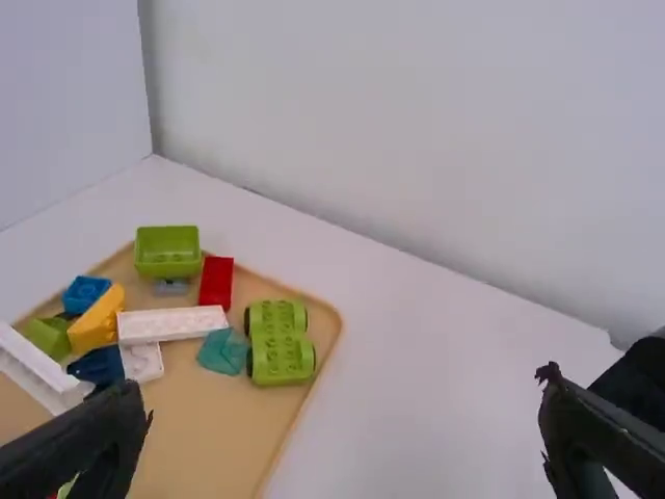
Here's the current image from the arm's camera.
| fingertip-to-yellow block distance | 340mm |
